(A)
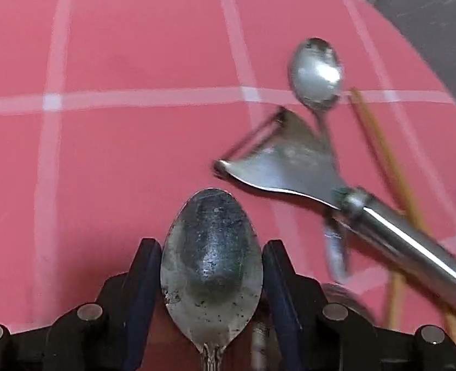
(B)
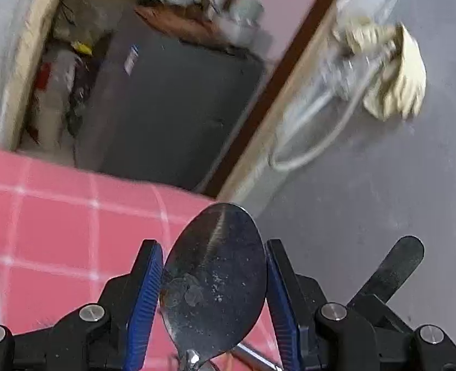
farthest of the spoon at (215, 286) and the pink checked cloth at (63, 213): The pink checked cloth.
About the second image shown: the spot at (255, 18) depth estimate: 142.2 cm.
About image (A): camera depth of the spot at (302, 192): 14.3 cm.
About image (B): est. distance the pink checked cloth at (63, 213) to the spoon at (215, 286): 33.8 cm.
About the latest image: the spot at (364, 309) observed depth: 17.9 cm.
